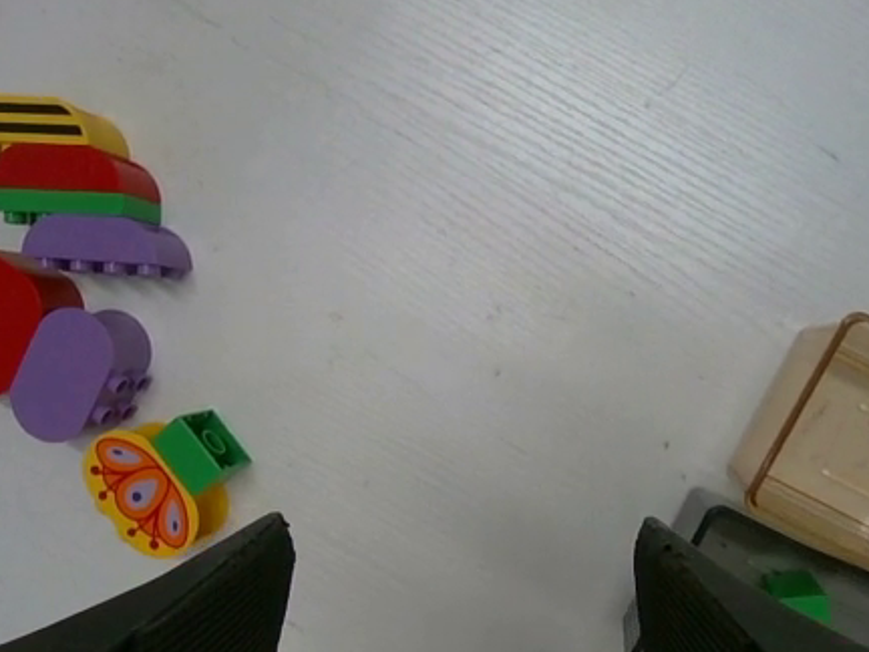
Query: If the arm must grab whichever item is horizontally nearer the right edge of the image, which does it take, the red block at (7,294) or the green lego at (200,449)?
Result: the green lego
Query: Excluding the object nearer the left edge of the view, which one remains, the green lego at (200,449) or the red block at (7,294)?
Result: the green lego
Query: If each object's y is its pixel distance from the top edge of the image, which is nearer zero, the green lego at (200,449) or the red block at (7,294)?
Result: the red block
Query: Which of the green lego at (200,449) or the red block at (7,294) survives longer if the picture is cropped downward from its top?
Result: the green lego
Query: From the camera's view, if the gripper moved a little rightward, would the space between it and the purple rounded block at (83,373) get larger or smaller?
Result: larger
